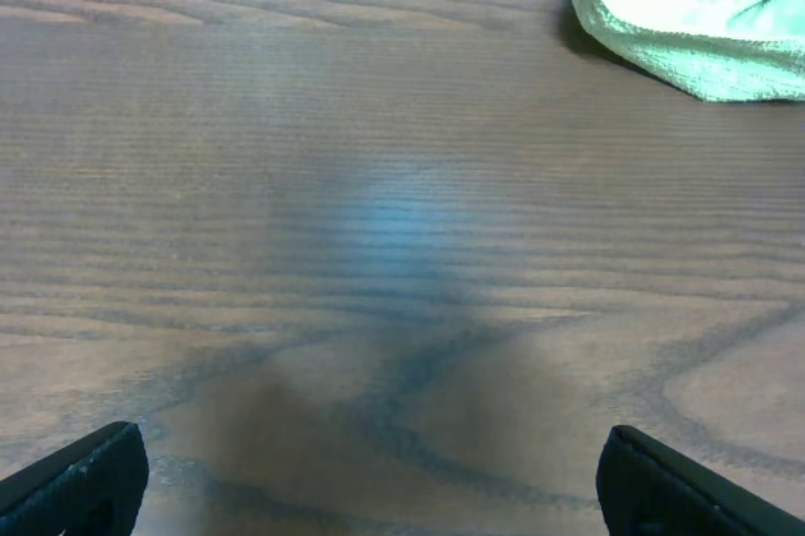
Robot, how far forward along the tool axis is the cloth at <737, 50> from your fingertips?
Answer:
241 millimetres
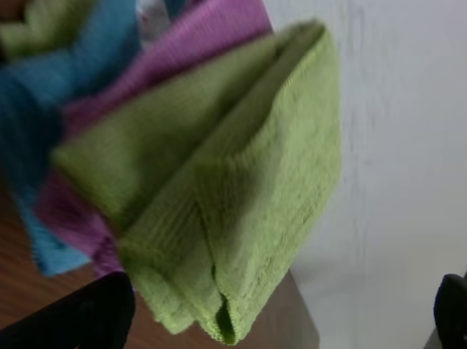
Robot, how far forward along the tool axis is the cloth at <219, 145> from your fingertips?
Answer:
33 millimetres
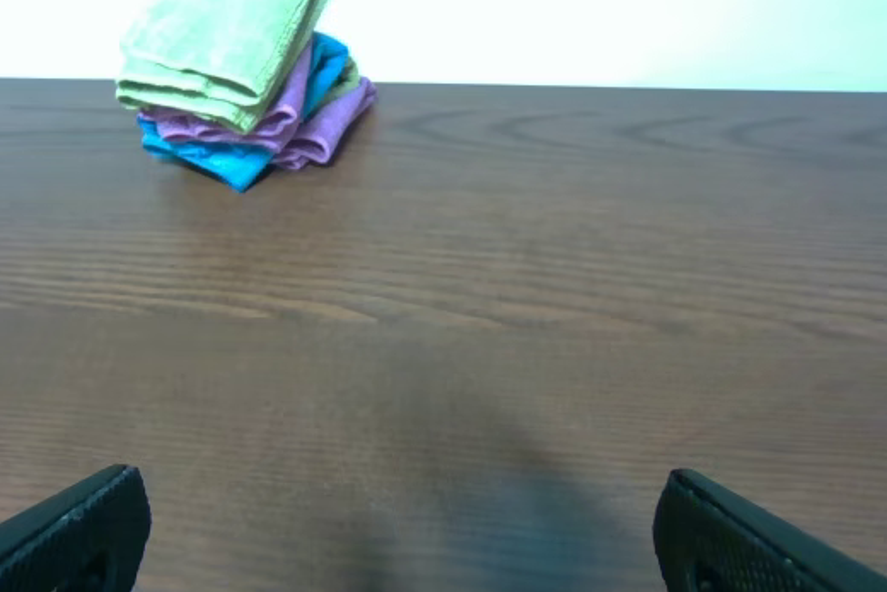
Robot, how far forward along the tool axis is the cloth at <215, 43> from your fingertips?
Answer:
332 millimetres
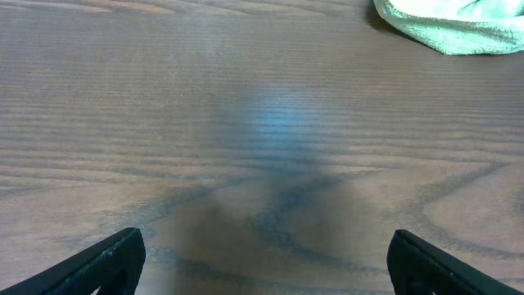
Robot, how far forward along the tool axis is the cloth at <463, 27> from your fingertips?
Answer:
238 millimetres
